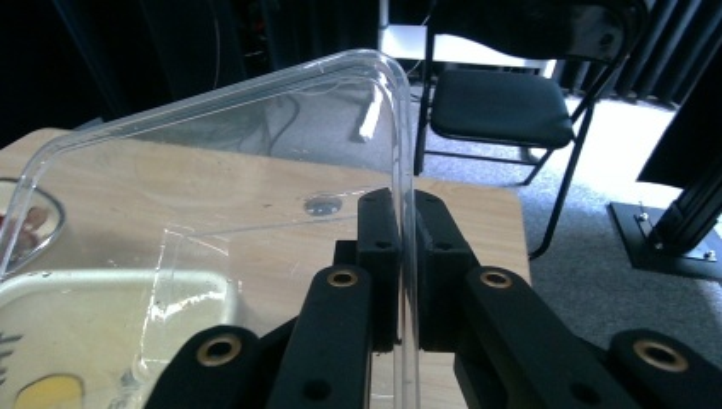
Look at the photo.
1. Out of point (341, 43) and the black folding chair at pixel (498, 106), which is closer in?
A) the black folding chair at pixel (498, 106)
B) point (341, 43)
A) the black folding chair at pixel (498, 106)
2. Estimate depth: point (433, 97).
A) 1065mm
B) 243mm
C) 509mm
A) 1065mm
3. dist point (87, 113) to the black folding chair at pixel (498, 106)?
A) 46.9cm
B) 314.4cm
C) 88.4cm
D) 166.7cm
D) 166.7cm
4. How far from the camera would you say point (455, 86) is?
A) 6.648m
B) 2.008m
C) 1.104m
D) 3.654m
C) 1.104m
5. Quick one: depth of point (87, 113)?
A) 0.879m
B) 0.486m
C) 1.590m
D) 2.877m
C) 1.590m
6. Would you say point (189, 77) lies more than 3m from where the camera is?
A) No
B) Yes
A) No
